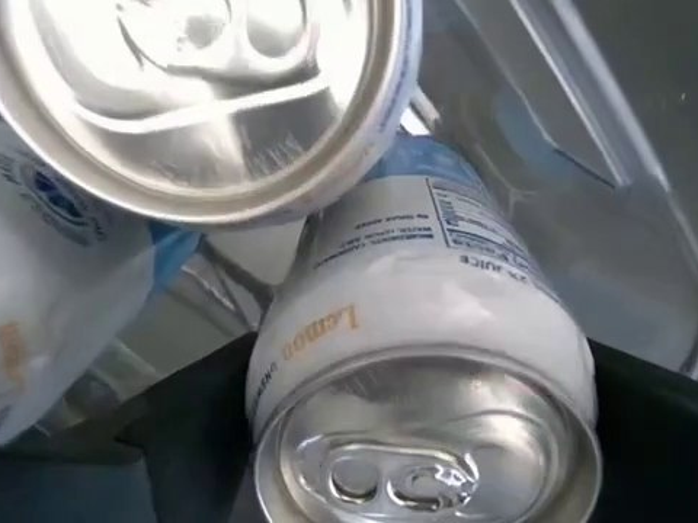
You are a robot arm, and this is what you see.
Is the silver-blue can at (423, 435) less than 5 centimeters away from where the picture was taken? no
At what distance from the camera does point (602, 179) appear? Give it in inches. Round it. approx. 8 inches
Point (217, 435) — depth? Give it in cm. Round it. approx. 8 centimeters
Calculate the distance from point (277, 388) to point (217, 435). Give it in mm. approx. 14 millimeters
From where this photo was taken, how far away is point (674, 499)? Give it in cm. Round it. approx. 7 centimeters
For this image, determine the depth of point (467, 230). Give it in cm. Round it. approx. 9 centimeters
